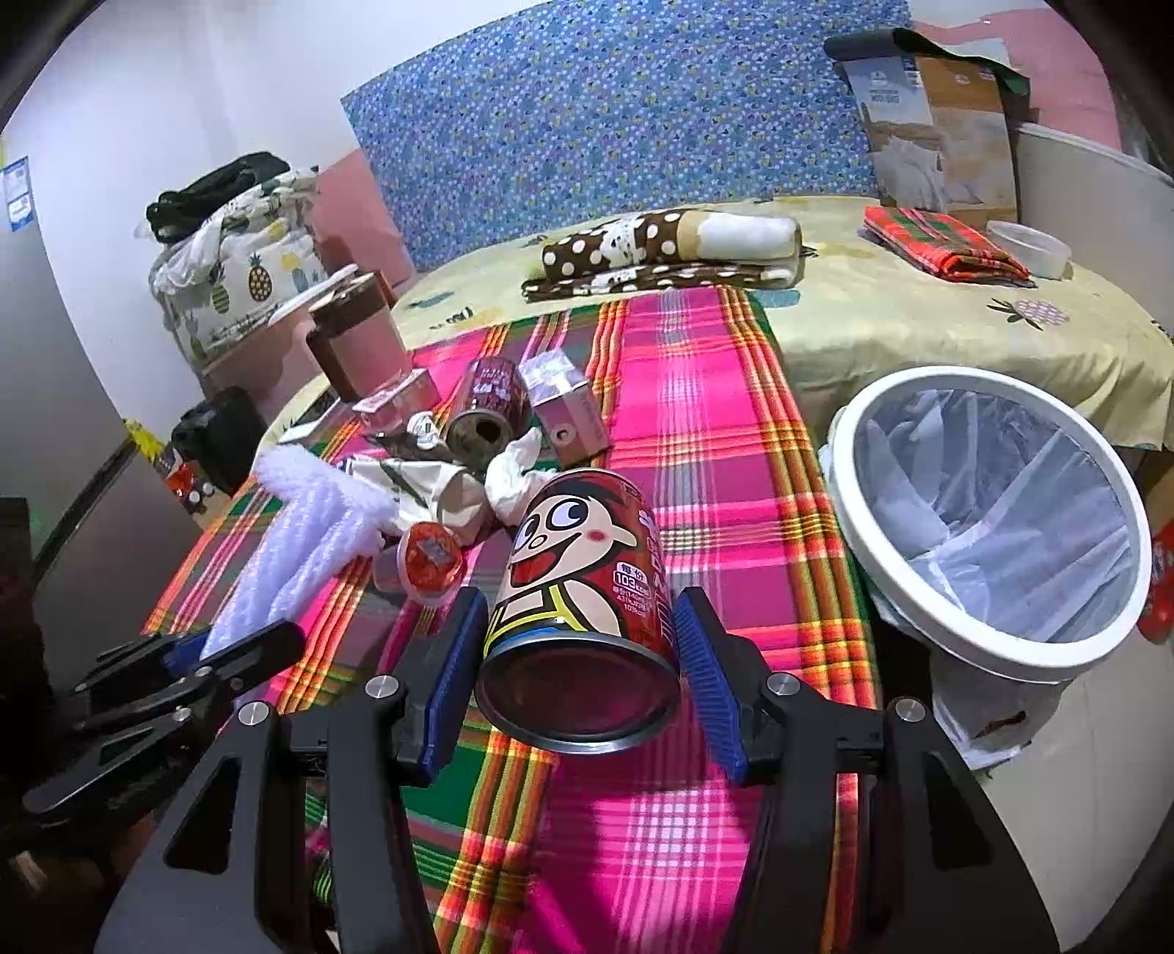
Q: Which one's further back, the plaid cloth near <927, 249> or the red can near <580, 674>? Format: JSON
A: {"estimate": "plaid cloth"}
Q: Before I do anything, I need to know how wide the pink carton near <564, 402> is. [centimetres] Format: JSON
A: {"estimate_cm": 3}
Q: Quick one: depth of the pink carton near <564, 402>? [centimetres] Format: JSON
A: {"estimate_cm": 26}
